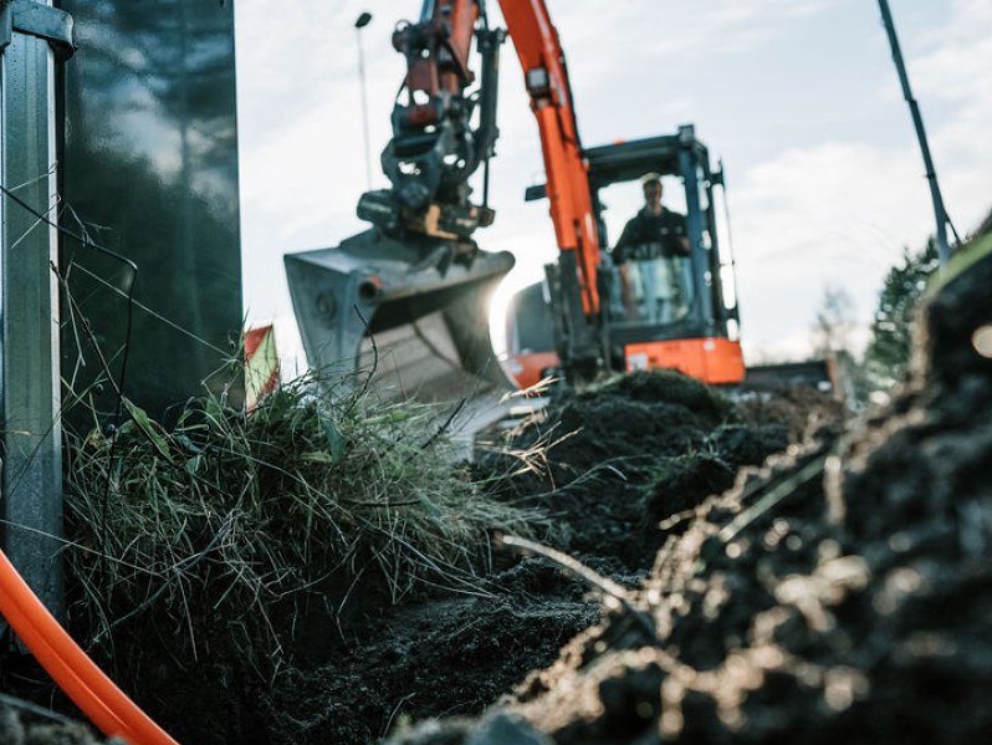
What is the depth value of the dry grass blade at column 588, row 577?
Approx. 64.6 in

